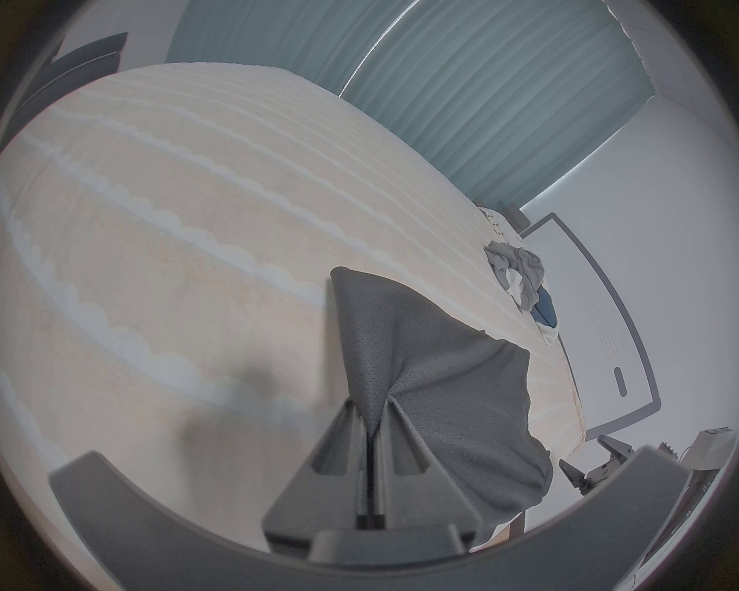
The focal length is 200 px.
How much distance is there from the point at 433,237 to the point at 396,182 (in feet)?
0.477

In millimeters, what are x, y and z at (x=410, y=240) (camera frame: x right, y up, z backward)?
(58, 77, -268)

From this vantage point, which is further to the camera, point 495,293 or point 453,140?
point 453,140

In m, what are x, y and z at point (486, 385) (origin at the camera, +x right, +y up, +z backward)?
(0.132, -0.100, -0.193)

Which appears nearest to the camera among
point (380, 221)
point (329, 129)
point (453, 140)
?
point (380, 221)

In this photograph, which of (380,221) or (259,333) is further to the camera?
(380,221)

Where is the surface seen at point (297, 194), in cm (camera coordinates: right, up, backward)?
(-6.9, 9.9, -17.8)

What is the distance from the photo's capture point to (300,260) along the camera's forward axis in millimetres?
145

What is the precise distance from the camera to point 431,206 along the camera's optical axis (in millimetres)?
431

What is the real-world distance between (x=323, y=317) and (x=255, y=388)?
62mm

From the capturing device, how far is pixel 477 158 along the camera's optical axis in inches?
46.94

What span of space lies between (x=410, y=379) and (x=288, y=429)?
0.279 ft

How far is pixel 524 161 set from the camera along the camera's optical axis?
3.658ft

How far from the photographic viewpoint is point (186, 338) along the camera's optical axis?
0.077 metres

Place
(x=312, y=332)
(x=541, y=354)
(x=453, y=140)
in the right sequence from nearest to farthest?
(x=312, y=332)
(x=541, y=354)
(x=453, y=140)

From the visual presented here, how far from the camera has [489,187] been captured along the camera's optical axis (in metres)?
1.382

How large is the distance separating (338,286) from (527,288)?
60.8 centimetres

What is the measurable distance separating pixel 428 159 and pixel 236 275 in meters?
1.605

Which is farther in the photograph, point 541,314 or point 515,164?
point 515,164

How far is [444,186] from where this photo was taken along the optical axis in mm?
788

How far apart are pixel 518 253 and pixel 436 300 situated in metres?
0.531

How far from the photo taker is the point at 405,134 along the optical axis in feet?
3.722

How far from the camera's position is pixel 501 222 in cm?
110.6
